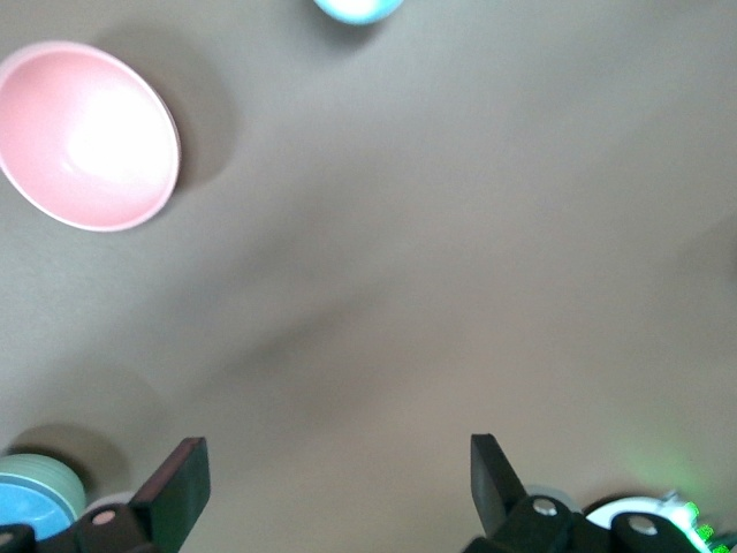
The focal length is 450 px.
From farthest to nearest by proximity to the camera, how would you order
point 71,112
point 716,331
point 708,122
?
point 716,331
point 708,122
point 71,112

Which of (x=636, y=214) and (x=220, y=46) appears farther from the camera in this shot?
(x=636, y=214)

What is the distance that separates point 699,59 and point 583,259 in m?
0.194

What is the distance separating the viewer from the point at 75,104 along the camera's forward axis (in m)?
0.350

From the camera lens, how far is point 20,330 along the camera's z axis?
0.445 metres

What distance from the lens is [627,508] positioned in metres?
0.564

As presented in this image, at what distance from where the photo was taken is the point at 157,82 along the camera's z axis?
1.200ft

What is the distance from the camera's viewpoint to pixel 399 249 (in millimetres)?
431

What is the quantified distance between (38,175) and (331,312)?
0.273m

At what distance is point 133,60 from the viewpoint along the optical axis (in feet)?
1.177

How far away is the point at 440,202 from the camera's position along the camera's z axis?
0.415 m

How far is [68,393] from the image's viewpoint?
47.6 cm

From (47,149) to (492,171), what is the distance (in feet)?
1.225

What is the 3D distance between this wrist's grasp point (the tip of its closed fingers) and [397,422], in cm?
36.5

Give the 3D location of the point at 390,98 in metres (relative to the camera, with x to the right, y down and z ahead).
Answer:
(0.017, -0.153, 0.379)

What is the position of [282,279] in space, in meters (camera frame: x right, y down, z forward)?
(-0.087, 0.001, 0.437)

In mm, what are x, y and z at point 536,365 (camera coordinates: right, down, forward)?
(182, 97, 491)

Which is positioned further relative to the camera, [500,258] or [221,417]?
[221,417]

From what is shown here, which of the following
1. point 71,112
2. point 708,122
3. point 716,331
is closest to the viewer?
point 71,112

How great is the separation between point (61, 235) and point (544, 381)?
0.515 meters

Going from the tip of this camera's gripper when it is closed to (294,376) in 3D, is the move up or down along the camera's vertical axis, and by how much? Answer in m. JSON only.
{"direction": "down", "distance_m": 0.046}

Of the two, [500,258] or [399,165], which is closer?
[399,165]

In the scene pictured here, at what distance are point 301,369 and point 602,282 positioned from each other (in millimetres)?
328

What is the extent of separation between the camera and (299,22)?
35.4cm

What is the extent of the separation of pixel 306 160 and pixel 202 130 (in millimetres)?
92

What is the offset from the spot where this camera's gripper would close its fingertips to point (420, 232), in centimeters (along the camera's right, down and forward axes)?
(5.8, -10.4, 26.1)

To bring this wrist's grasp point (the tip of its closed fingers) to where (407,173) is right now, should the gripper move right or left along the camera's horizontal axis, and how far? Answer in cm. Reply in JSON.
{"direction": "right", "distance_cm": 4.3}
